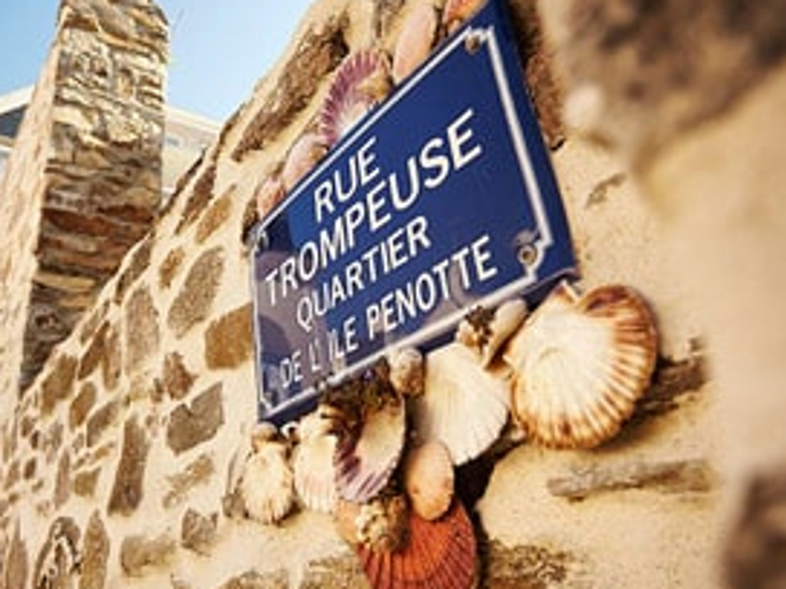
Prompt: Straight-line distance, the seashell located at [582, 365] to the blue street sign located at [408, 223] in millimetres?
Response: Estimated: 233 mm.

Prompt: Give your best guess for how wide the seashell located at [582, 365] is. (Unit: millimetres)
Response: It measures about 126 mm.

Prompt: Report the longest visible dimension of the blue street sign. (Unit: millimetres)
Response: Around 389 mm long.

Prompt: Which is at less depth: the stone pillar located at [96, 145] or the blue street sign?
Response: The blue street sign, by the look of it.

